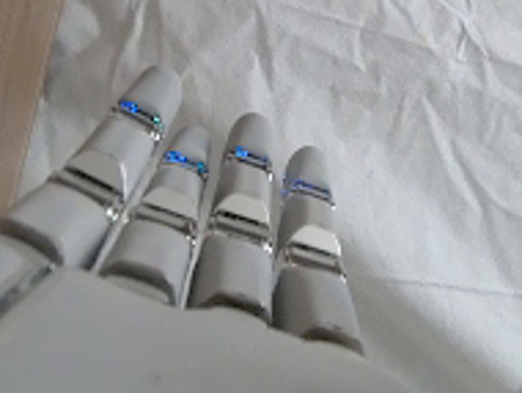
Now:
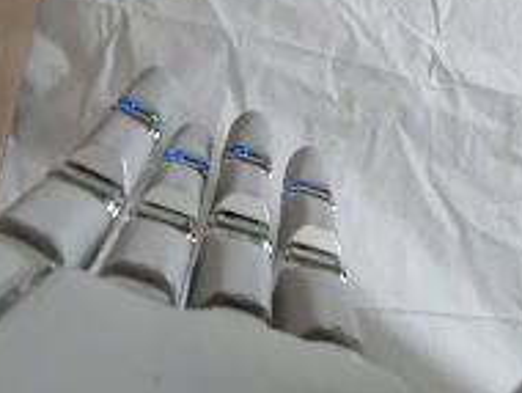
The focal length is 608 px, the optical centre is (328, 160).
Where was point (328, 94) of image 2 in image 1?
[355, 65]
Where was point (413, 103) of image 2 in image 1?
[440, 76]
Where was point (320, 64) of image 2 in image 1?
[348, 34]
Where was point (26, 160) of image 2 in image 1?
[56, 121]
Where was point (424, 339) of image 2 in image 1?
[442, 312]
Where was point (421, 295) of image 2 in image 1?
[441, 268]
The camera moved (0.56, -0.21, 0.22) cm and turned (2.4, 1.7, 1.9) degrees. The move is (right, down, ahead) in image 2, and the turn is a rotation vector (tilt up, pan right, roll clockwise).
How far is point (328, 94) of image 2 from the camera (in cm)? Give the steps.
Match in image 1: (355, 65)
Lens distortion: small, but non-square pixels can throw off triangulation
Estimated depth ≈ 54.8 cm
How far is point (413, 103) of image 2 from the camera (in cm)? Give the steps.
Match in image 1: (440, 76)
Lens distortion: small, but non-square pixels can throw off triangulation
Estimated depth ≈ 56.7 cm
